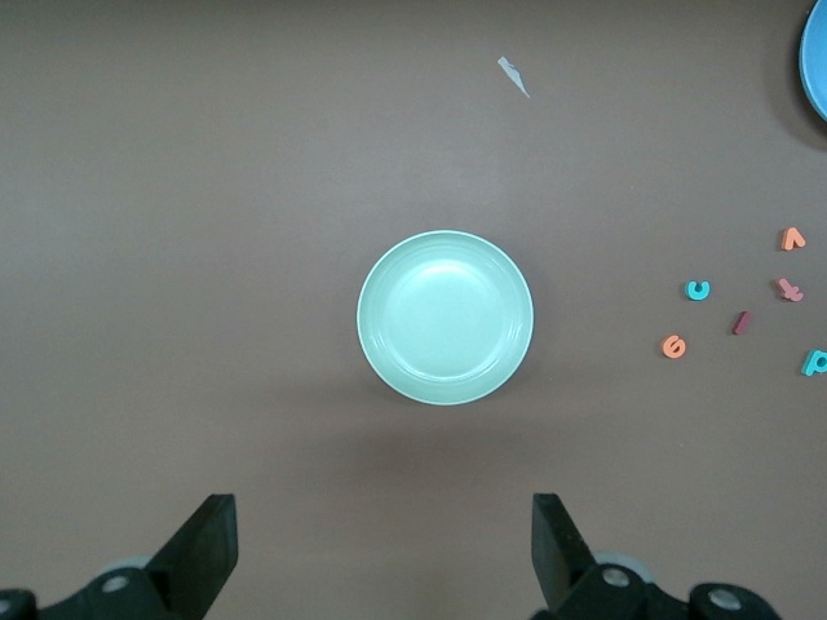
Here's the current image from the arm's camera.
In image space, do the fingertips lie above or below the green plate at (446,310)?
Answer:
Below
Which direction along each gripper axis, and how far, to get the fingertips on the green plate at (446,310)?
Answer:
Right 43 mm; up 32 mm; forward 417 mm
